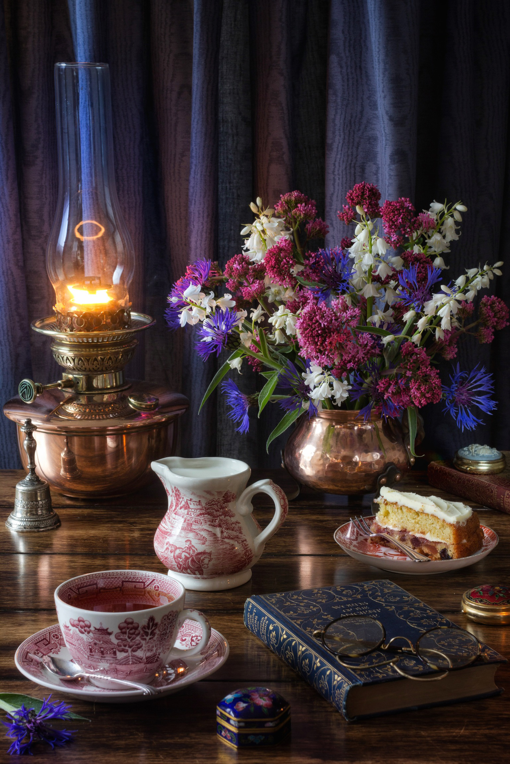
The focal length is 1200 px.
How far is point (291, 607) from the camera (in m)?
0.894
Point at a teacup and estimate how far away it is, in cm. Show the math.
Location: (125, 623)
Edge pixels: (56, 613), (209, 634)
Size in pixels = √((209 − 56)² + (634 − 613)²) = 154 px
Actual size ≈ 10.4 cm
Depth = focal length × actual size ÷ size in pixels = 1200 × 10.4 ÷ 154 = 81.0 cm
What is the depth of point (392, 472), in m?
1.199
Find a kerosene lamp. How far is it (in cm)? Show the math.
Location: (92, 317)
Edge pixels: (80, 63), (102, 494)
Size in pixels = √((102 − 80)² + (494 − 63)²) = 432 px
Actual size ≈ 45.8 cm
Depth = focal length × actual size ÷ size in pixels = 1200 × 45.8 ÷ 432 = 127.2 cm
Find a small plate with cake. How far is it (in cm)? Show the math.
Location: (420, 535)
Edge pixels: (334, 533), (496, 536)
Size in pixels = √((496 − 334)² + (536 − 533)²) = 162 px
Actual size ≈ 14.3 cm
Depth = focal length × actual size ÷ size in pixels = 1200 × 14.3 ÷ 162 = 105.9 cm
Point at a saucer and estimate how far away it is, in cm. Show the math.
Location: (121, 695)
Edge pixels: (18, 668), (224, 662)
Size in pixels = √((224 − 18)² + (668 − 662)²) = 206 px
Actual size ≈ 14.4 cm
Depth = focal length × actual size ÷ size in pixels = 1200 × 14.4 ÷ 206 = 83.9 cm
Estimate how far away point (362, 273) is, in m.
1.138
